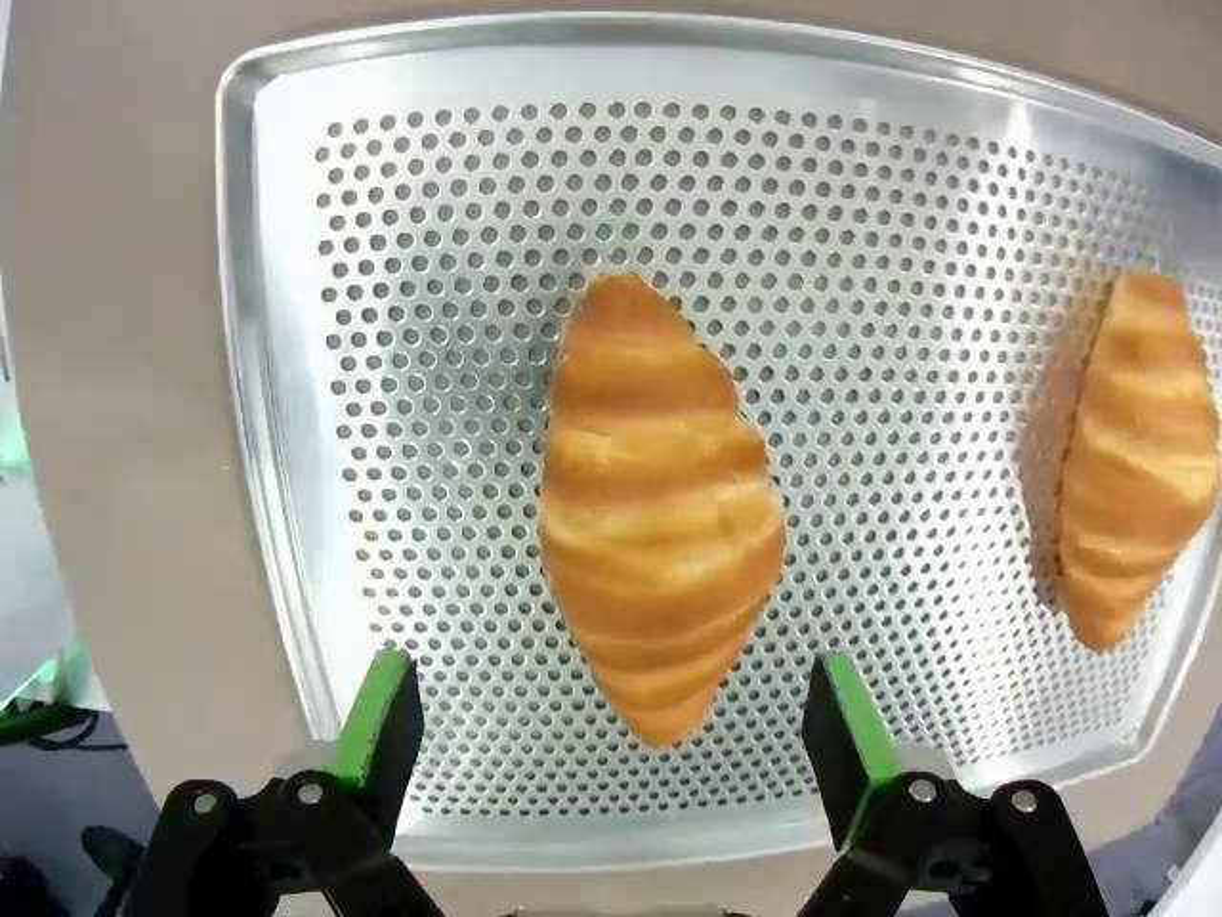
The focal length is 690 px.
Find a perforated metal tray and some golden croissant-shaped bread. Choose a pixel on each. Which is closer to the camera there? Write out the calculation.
Perforated metal tray: pixel (892, 228), depth ≈ 18.9 cm
Golden croissant-shaped bread: pixel (659, 497), depth ≈ 16.7 cm
Comparison: 16.7 < 18.9
Closer: golden croissant-shaped bread
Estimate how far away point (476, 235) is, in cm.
18.4
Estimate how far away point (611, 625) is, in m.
0.18
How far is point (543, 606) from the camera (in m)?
0.23
